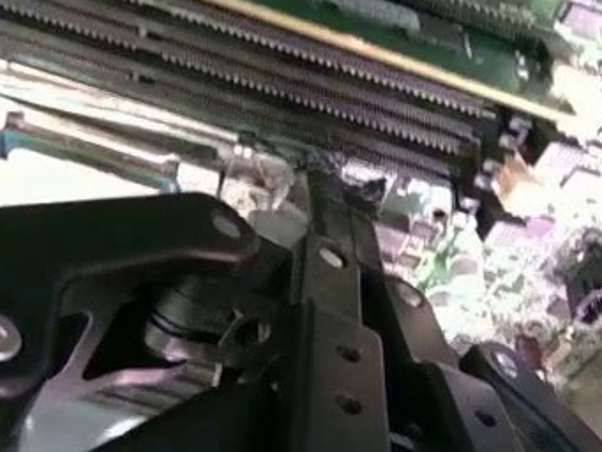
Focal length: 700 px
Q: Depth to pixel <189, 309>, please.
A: 10.6 cm
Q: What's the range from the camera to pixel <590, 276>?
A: 16.5 cm
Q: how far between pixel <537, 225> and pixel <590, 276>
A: 1.9 cm
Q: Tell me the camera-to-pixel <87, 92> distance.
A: 15.0 cm
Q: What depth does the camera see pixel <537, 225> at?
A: 16.0 cm
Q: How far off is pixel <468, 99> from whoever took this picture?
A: 13.9 cm
